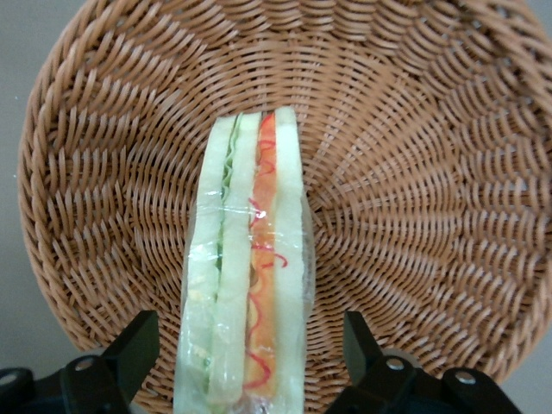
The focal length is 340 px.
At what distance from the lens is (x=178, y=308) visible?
0.238 metres

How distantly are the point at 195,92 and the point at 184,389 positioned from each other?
6.15 inches

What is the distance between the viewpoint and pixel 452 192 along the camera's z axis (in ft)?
0.664

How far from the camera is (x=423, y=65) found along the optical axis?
180 millimetres

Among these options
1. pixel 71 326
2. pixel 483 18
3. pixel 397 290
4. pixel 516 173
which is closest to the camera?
pixel 483 18

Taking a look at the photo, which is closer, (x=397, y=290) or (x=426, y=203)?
(x=426, y=203)

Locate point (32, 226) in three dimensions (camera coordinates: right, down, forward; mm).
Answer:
(-136, 8, 184)

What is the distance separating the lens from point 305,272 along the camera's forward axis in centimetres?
14.0

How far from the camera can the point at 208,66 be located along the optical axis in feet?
0.640

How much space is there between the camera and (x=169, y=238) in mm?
224

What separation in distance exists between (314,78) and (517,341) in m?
0.180

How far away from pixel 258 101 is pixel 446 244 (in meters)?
0.147

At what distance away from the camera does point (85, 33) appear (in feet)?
0.499

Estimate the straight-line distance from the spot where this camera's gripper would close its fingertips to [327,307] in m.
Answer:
0.080

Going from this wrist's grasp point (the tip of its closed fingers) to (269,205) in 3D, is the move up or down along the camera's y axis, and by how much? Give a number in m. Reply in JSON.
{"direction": "up", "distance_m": 0.055}

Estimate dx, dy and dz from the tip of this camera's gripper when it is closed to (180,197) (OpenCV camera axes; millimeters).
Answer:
(-50, -62, 50)

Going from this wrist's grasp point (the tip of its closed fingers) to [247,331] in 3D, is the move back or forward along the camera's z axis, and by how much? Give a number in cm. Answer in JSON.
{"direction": "back", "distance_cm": 3.8}

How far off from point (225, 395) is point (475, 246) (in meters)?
0.170

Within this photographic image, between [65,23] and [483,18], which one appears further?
[65,23]

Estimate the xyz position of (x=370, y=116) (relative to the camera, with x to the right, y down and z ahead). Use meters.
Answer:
(0.054, -0.056, 0.197)

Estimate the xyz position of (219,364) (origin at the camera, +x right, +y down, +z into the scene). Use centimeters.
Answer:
(-2.1, 5.5, 12.0)

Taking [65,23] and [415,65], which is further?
[65,23]

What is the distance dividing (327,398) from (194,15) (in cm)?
24.5

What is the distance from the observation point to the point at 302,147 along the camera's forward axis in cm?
20.2

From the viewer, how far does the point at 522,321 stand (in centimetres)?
17.6

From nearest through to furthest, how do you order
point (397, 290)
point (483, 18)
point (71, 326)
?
point (483, 18) → point (71, 326) → point (397, 290)

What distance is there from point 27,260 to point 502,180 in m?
0.323
